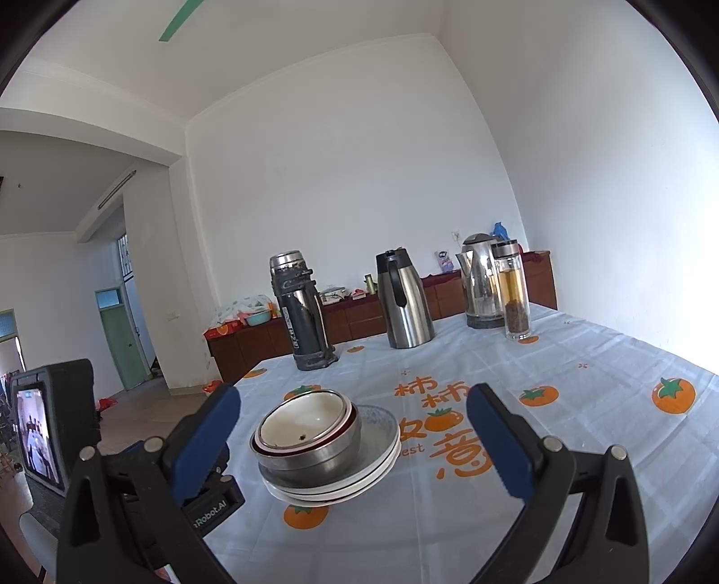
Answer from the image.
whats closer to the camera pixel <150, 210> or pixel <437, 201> pixel <437, 201>
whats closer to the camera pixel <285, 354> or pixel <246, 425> pixel <246, 425>
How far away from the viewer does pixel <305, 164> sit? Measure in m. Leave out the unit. 2.70
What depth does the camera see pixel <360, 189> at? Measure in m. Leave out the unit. 2.66
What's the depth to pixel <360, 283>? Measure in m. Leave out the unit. 2.81
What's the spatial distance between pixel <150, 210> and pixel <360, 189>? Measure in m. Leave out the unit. 3.06
